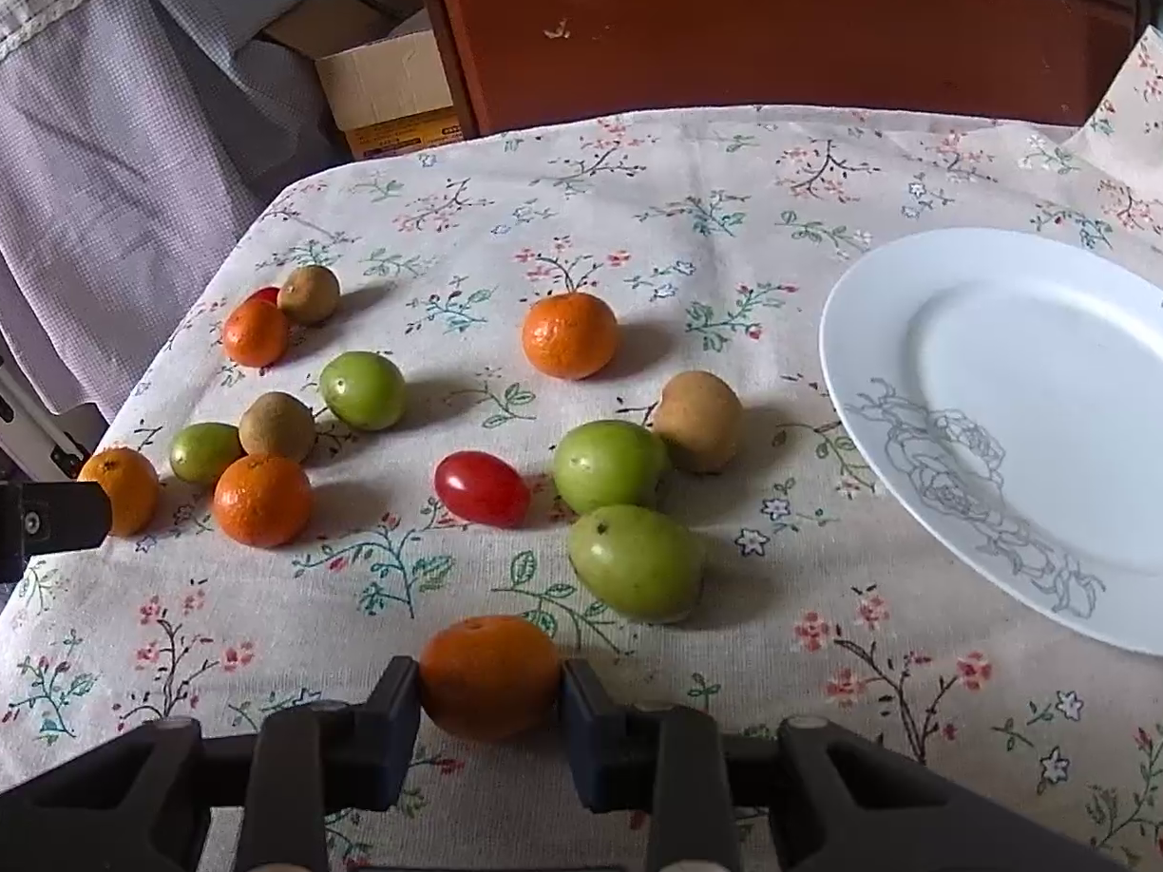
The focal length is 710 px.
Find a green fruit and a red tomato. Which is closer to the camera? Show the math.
Green fruit: pixel (636, 562), depth ≈ 16.6 cm
Red tomato: pixel (482, 488), depth ≈ 20.3 cm
Compare the depths: 16.6 < 20.3
Closer: green fruit
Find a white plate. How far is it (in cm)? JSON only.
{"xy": [1066, 431], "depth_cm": 17.4}
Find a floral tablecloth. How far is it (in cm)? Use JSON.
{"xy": [590, 184], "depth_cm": 33.4}
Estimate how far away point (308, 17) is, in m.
0.535
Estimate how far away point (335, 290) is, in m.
0.306
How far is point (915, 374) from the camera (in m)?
0.203
